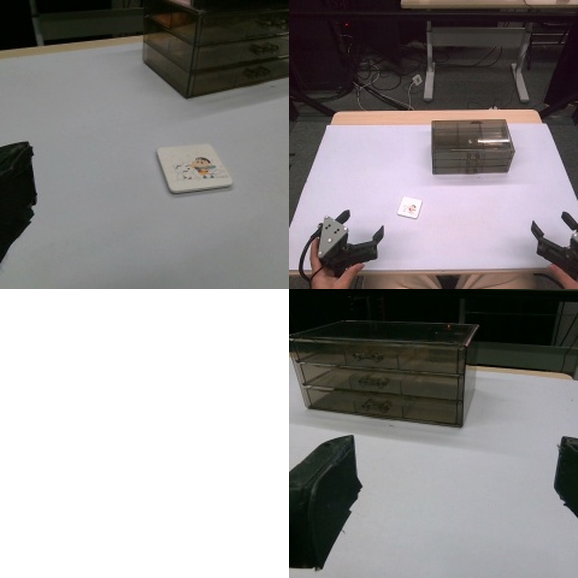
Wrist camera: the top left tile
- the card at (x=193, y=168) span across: 2.3 in.
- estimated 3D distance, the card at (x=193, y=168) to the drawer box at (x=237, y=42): 7.5 in.
